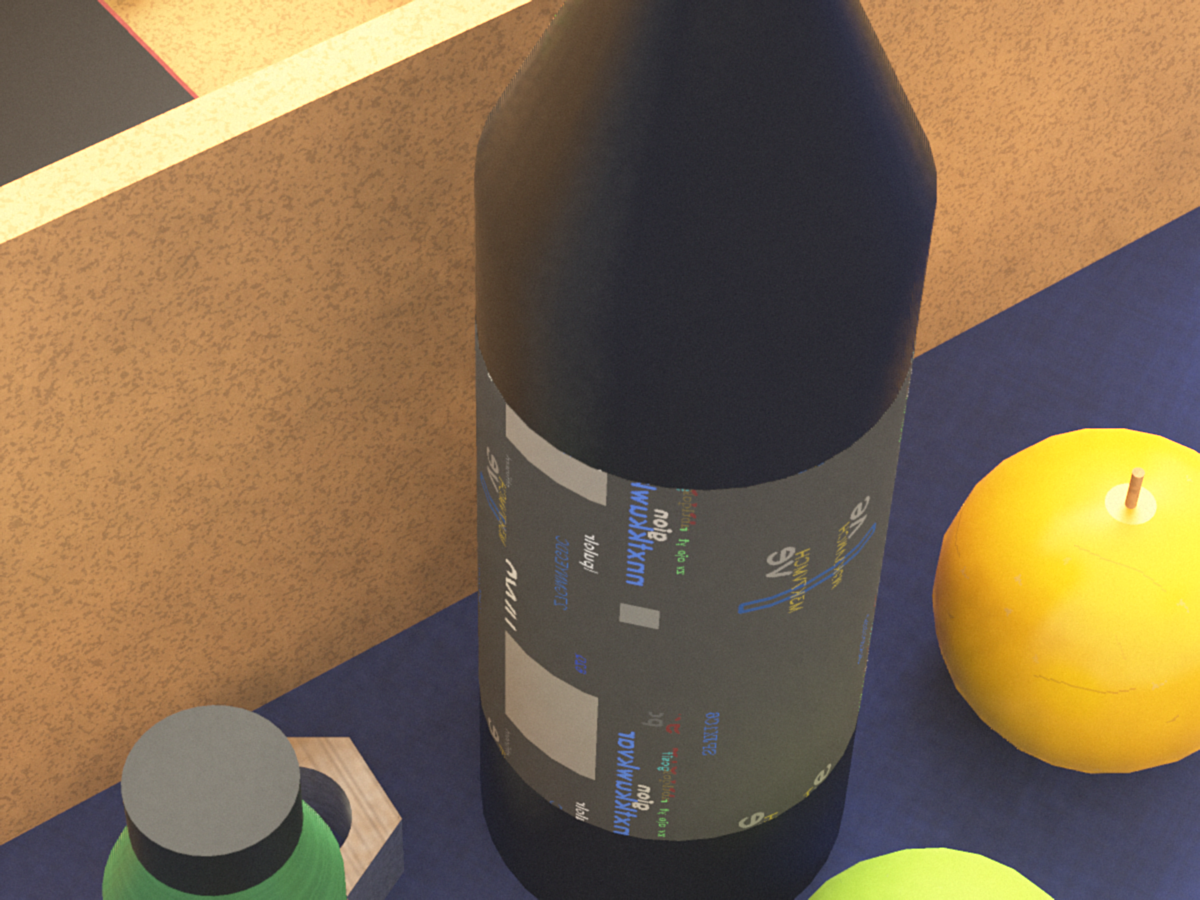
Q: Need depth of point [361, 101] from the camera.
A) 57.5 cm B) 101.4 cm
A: A
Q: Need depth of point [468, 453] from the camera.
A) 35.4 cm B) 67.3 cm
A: B
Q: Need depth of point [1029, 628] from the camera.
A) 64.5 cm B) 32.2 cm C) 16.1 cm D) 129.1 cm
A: A
